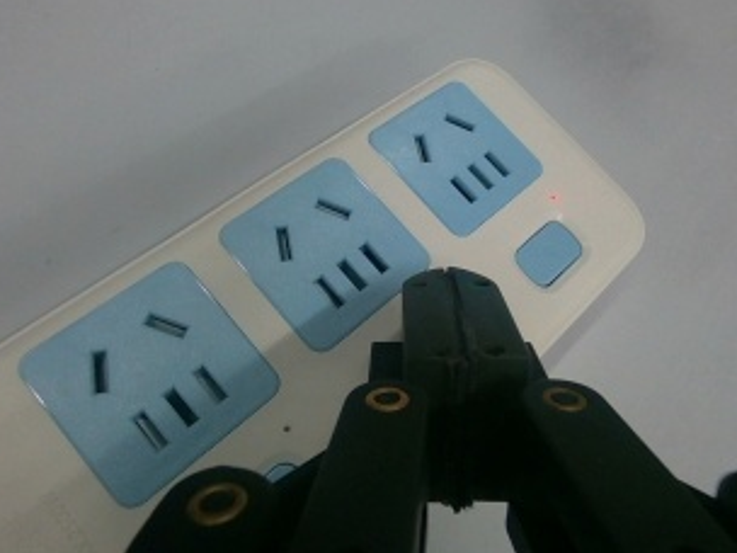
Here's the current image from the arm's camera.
Q1. nearer the camera? the strip seen at (270,229) or pixel (42,248)
Reply in plain English.
A1. It's the strip seen at (270,229).

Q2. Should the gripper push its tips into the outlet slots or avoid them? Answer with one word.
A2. Avoid

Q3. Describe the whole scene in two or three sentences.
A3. A white power strip with light blue socket panels lies diagonally on a plain pale grey surface. Each panel has five slots, and near the far end there is a blue button with a small glowing red light beside it. A black gripper with its jaws closed reaches in from the bottom and hides part of the strip.

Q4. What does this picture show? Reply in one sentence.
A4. The picture shows a closed black gripper over a white power strip with blue socket panels on a light grey surface.

Q5. i need the depth for pixel (658,248)
Reply in plain English.
A5. Maybe 0.168 m.

